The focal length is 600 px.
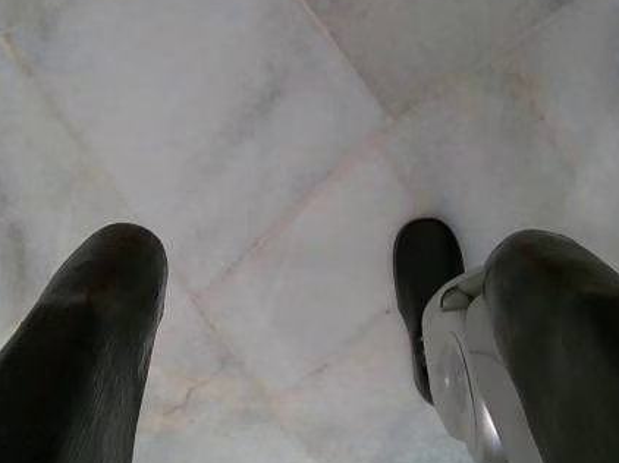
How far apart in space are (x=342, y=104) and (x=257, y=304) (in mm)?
231

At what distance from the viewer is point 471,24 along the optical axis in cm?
61.4

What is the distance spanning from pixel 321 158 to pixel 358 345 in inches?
7.97

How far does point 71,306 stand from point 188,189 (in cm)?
58.5

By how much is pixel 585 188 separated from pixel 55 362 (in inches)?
24.99

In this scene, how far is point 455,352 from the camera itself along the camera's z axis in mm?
307

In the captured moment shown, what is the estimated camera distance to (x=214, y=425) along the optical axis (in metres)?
0.660

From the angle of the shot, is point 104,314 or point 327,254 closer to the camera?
point 104,314

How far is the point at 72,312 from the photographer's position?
0.072 m

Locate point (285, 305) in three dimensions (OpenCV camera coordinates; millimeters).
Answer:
(-25, 80, 645)

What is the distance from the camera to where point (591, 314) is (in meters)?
0.076

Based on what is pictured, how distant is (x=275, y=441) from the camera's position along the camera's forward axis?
655 millimetres

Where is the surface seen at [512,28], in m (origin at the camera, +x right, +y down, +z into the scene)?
(0.207, -0.207, 0.612)

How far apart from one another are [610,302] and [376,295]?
0.563 m

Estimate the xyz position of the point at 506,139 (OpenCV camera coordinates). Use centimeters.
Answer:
(20.2, -9.4, 61.8)

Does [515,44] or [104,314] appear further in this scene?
[515,44]

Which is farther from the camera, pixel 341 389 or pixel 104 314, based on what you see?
pixel 341 389

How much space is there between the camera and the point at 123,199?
653 millimetres

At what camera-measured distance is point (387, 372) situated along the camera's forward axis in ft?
2.098

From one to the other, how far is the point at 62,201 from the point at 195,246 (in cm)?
16.2

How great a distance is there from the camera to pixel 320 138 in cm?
63.1
